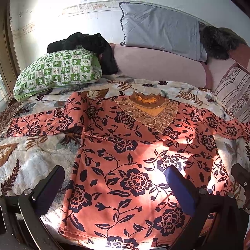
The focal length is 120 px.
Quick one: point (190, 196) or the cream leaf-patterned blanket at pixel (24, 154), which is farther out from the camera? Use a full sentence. Out of the cream leaf-patterned blanket at pixel (24, 154) and point (190, 196), the one further from the camera is the cream leaf-patterned blanket at pixel (24, 154).
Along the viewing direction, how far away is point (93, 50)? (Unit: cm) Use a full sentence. The camera sees point (93, 50) at a depth of 57.6cm.
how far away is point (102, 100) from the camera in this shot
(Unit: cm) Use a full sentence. From the lens, point (102, 100) is about 46.8cm away.
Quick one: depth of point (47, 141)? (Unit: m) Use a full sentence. Seen from the camera, point (47, 141) lies at a depth of 0.315m.
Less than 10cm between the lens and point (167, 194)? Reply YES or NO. NO.
